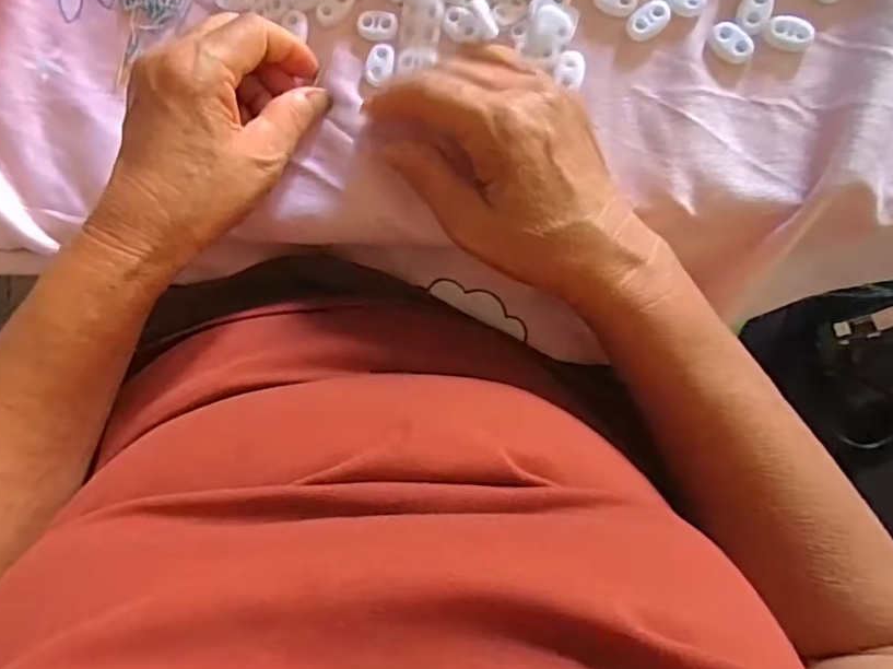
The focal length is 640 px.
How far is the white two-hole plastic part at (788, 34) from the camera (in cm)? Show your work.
Opposite edges: (761, 34), (815, 33)
Real size ≈ 2.6 cm
Apparent size = sqrt((815 - 761)^2 + (34 - 33)^2) = 54 px
Depth = focal length * real size / apparent size = 640 * 2.6 / 54 = 30.8 cm
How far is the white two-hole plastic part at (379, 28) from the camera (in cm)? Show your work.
Opposite edges: (356, 26), (397, 26)
Real size ≈ 2.2 cm
Apparent size = 397 - 356 = 41 px
Depth = focal length * real size / apparent size = 640 * 2.2 / 41 = 34.3 cm
